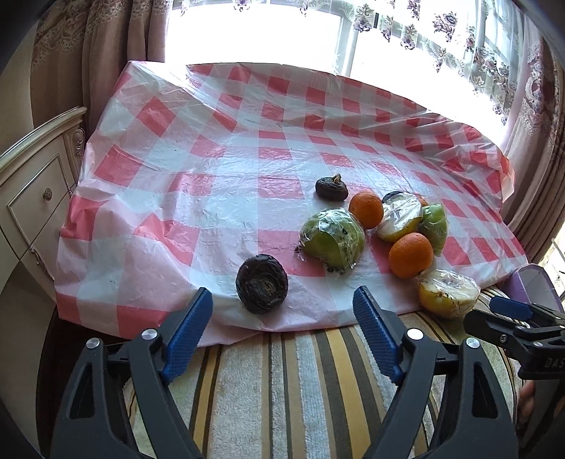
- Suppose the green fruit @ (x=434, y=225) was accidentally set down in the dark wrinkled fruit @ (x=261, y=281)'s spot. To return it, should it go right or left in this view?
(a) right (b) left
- a
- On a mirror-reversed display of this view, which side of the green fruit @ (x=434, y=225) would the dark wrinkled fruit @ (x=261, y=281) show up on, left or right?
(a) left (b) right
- b
